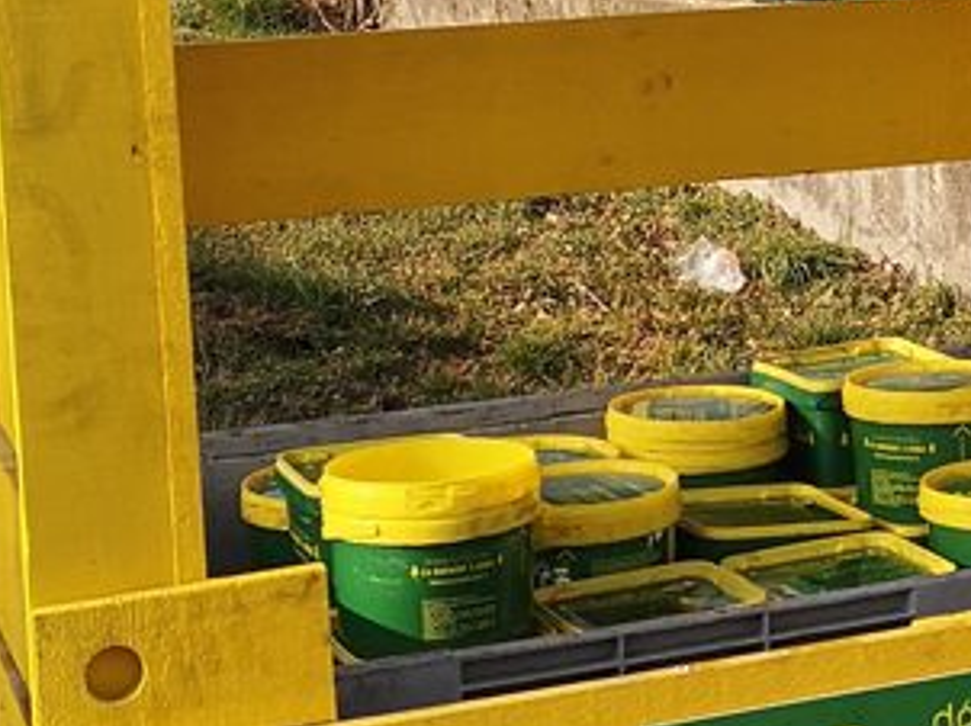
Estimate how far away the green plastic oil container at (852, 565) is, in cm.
327.3
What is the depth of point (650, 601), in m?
3.098
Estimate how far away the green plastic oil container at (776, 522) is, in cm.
358.2
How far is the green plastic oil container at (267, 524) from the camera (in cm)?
356.2
